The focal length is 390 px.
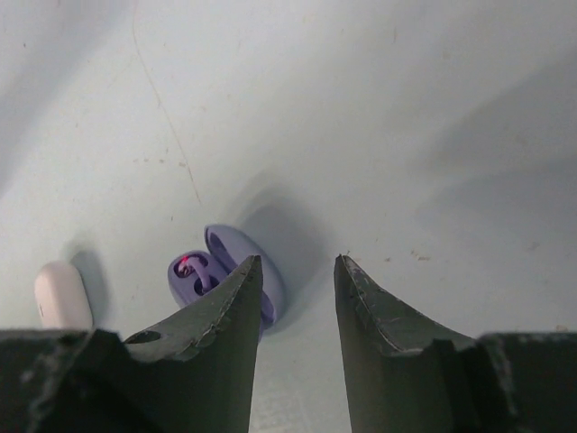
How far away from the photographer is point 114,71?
28.4 cm

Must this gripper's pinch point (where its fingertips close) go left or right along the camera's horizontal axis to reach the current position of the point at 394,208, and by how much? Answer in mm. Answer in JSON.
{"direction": "right", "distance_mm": 44}

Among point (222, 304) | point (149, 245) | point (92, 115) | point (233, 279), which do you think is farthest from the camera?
point (92, 115)

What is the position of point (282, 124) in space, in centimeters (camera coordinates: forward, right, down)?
(20.8, -0.3, -4.9)

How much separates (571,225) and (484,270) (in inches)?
1.38

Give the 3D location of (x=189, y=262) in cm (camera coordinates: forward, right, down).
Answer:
(20.5, -5.2, 2.4)

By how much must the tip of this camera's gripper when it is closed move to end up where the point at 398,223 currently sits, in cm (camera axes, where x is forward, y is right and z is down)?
(2.5, 4.6, -1.5)

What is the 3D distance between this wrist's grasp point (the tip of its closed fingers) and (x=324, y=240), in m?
0.05

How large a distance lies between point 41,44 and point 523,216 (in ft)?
1.27

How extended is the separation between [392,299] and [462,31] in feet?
0.42

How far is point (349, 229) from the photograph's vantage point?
0.613 ft

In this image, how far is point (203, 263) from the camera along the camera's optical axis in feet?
0.67

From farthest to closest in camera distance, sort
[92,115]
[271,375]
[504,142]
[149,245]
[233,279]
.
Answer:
1. [92,115]
2. [149,245]
3. [271,375]
4. [504,142]
5. [233,279]

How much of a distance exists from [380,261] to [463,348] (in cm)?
13.9

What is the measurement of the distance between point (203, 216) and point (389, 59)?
135 millimetres

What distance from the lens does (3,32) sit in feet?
1.23

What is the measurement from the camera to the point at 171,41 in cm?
25.3

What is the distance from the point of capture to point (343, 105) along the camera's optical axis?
0.19 m

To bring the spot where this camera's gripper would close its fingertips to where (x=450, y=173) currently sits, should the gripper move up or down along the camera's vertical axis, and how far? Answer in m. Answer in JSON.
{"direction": "up", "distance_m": 0.036}

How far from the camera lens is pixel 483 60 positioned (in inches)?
6.18

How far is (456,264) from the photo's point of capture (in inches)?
6.34

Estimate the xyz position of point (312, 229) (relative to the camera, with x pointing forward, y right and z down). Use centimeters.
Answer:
(19.7, 1.2, 0.7)

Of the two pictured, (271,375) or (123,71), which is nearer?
(271,375)

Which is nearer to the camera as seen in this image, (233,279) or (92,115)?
(233,279)

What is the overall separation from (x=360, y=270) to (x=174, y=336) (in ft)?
0.21

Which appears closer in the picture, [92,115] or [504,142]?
[504,142]

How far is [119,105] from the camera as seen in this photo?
0.28 meters
